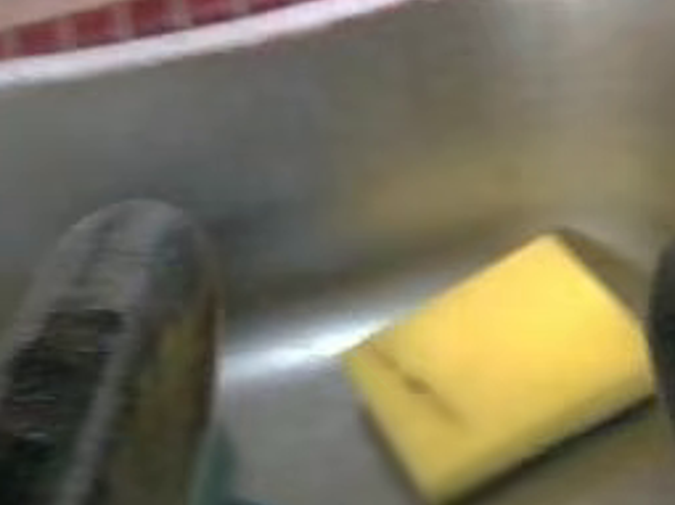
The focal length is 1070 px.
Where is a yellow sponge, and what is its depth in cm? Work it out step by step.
Position in the image: (525, 355)
Edge pixels: (385, 438), (618, 302)
Size in pixels = sqrt((618 - 385)^2 + (438 - 302)^2) = 270 px
Physical size: about 9.4 cm
Distance from the camera = focal length * physical size / size in pixels = 1070 * 9.4 / 270 = 37.3 cm
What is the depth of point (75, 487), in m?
0.064
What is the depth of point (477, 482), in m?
0.351
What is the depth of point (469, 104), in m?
0.363
